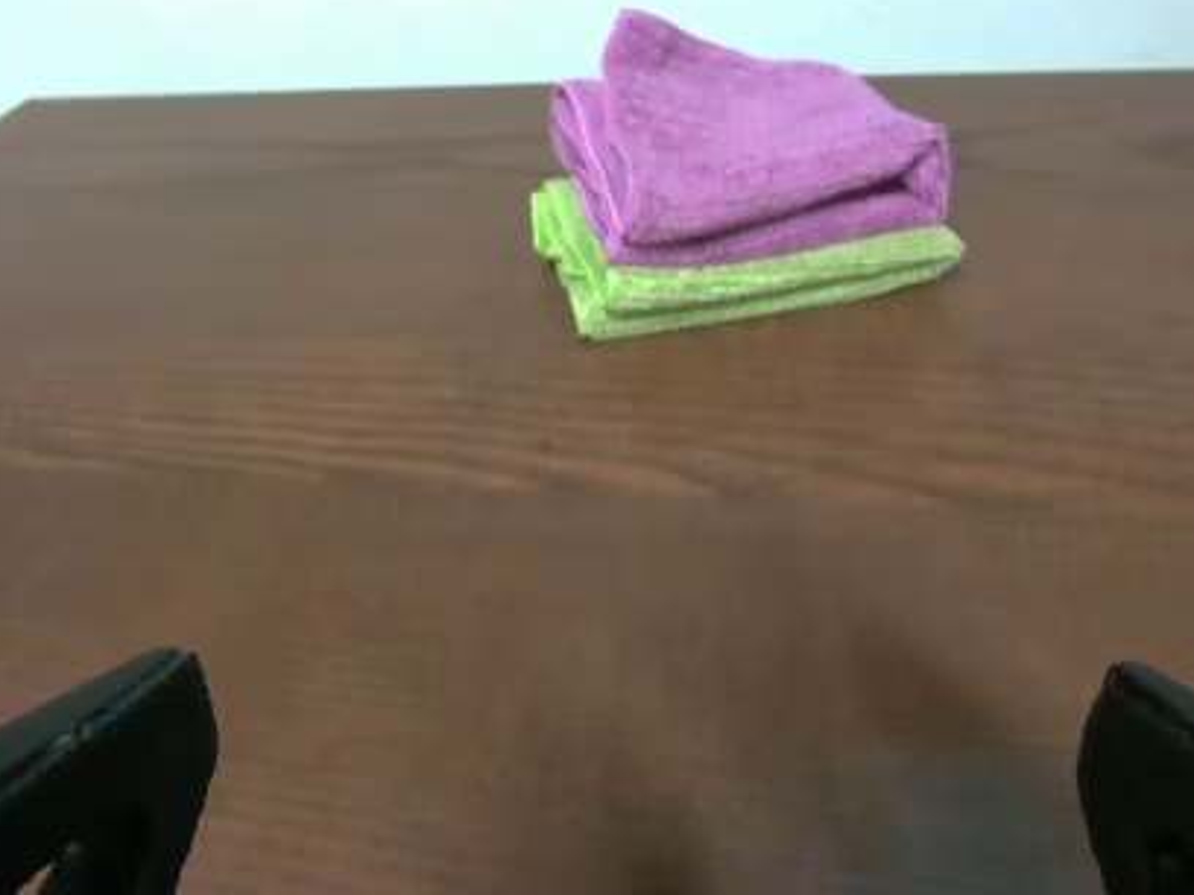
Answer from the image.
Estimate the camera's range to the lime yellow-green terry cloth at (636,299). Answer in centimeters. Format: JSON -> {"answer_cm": 37}
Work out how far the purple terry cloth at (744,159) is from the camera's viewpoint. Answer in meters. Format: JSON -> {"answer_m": 0.37}
